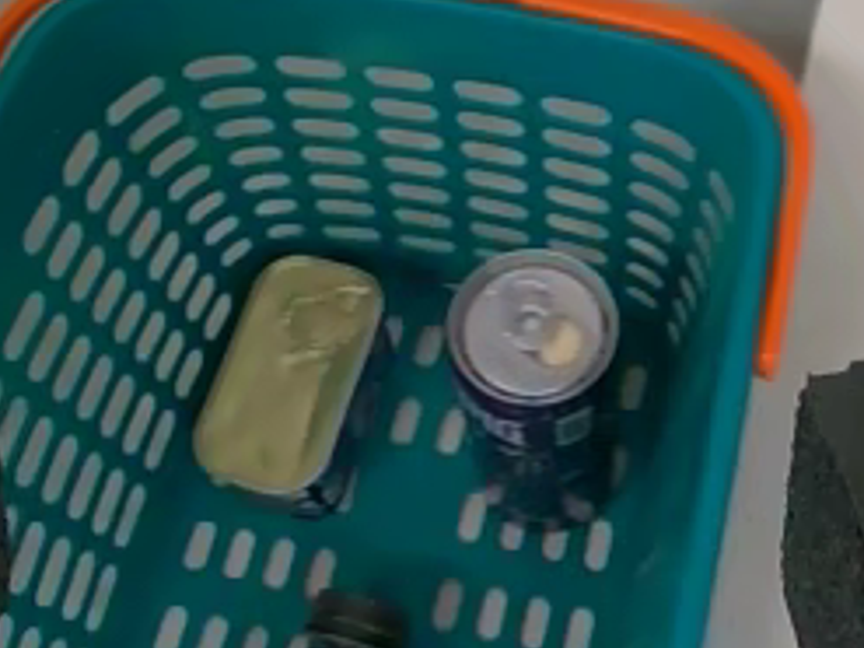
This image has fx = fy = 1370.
The camera depth at the gold-lidded tin at (295, 383) is 55 cm.
The gold-lidded tin at (295, 383) measures 6 cm across.
The true length of the gold-lidded tin at (295, 383), not its pixel size, is 10 cm.
The distance from the camera to the basket at (211, 106) is 54 cm.
